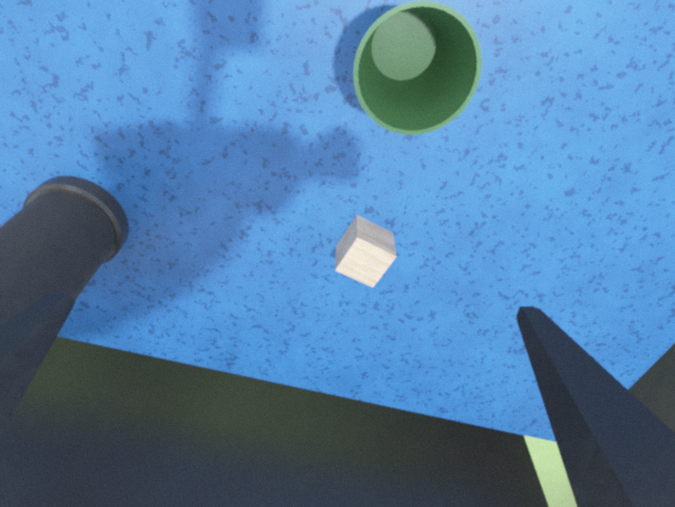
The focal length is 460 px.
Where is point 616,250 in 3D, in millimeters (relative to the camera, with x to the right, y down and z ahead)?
(276, -3, 454)

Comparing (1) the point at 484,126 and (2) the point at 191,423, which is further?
(2) the point at 191,423

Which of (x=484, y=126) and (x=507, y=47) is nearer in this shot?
(x=507, y=47)

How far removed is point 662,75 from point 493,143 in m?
0.134

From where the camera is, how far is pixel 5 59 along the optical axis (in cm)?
36.5

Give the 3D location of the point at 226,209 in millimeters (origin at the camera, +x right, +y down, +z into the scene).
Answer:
(-106, -42, 437)

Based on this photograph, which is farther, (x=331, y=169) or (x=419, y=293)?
(x=419, y=293)

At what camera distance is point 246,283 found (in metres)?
0.486

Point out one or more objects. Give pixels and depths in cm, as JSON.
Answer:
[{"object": "cup", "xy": [417, 68], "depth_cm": 35.8}, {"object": "block", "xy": [365, 251], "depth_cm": 41.1}]

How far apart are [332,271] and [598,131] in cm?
27.1

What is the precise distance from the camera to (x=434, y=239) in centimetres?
45.1

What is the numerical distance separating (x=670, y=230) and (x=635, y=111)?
0.445ft

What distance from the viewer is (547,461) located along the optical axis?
2.121 metres

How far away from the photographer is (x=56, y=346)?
639mm

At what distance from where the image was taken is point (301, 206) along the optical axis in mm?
433

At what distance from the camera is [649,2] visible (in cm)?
33.3

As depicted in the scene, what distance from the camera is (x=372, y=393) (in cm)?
58.2

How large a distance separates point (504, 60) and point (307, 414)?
52.5 cm
